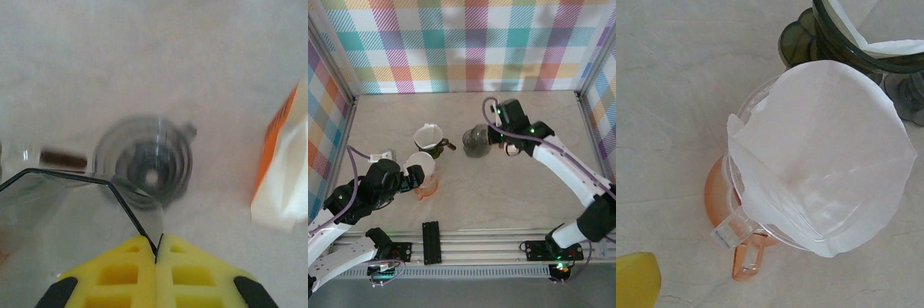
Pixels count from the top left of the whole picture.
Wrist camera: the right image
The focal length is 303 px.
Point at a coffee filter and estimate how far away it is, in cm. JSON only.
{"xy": [823, 161], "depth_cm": 19.9}
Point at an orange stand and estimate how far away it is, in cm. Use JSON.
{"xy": [716, 192], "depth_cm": 29.6}
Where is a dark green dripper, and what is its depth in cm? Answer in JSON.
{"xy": [842, 38], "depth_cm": 17.6}
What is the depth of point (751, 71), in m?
0.357
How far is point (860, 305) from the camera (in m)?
0.328
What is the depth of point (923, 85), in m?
0.359
